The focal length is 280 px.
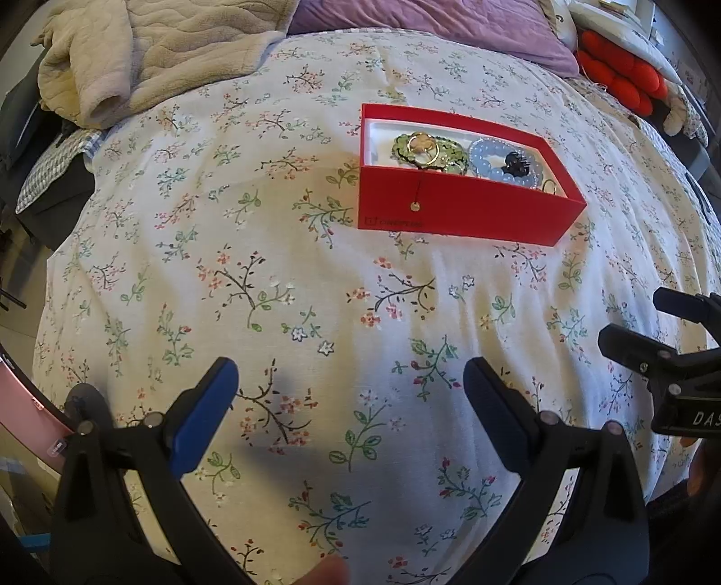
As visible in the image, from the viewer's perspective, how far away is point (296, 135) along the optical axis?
0.253 metres

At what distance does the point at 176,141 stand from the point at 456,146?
0.358 m

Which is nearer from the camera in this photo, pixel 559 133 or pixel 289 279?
pixel 289 279

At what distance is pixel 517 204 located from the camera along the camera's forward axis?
162 millimetres

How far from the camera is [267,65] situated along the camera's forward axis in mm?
314

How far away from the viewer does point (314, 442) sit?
132 millimetres

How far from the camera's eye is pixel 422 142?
0.177m

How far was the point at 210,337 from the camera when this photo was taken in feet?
0.537

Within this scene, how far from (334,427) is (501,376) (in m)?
0.108

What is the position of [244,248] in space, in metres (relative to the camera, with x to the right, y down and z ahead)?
(-0.077, -0.026, 0.195)

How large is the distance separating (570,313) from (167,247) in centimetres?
34.1

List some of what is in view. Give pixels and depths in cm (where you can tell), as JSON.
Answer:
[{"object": "red open box", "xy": [464, 216], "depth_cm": 17.9}, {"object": "beige quilted blanket", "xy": [149, 49]}, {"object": "pale blue bead bracelet", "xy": [493, 168]}]

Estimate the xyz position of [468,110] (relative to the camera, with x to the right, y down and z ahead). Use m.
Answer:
(0.156, -0.227, 0.287)

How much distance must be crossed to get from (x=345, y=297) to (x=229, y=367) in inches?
3.51

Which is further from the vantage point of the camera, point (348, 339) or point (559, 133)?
point (559, 133)

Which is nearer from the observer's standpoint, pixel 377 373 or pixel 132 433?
pixel 132 433

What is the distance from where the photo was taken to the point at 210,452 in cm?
13.0

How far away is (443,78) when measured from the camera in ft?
1.009
